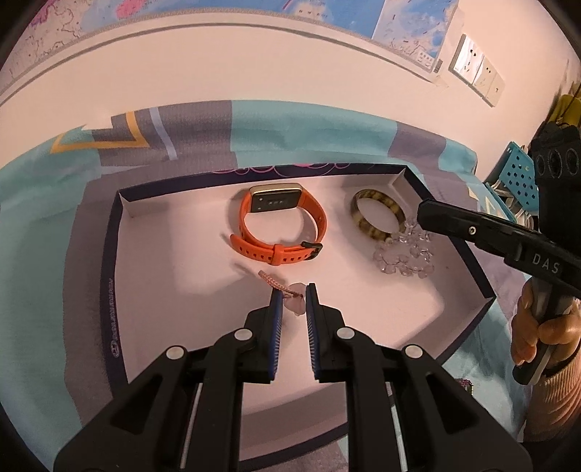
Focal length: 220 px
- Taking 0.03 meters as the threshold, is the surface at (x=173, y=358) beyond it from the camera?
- Yes.
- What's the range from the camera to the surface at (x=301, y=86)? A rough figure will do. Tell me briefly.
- Roughly 0.23 meters from the viewpoint.
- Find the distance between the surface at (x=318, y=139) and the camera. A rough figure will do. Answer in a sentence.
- Its depth is about 0.28 meters.
